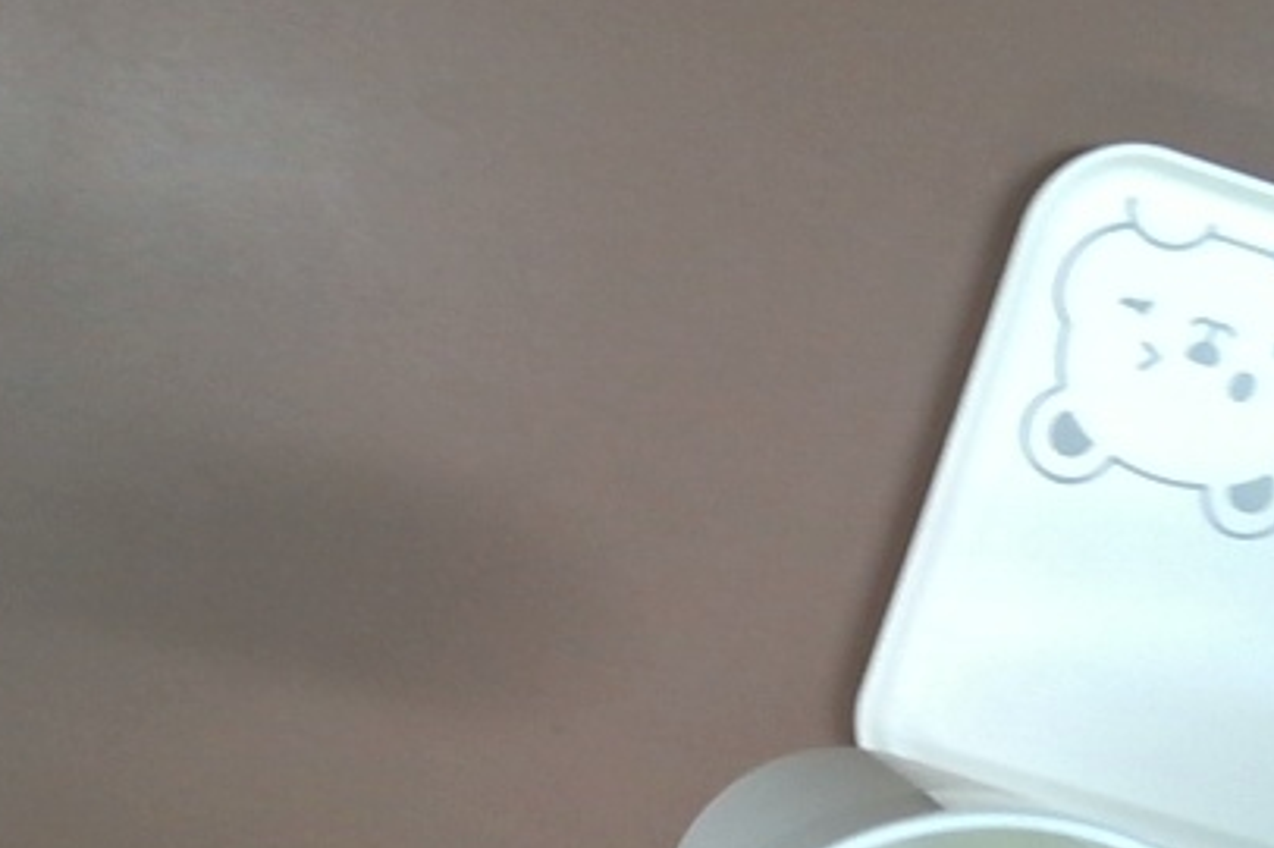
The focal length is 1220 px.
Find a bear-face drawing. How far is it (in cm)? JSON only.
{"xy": [1203, 365], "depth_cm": 38.4}
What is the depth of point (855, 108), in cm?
37.5
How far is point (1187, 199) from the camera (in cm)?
37.3
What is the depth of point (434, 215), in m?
0.386
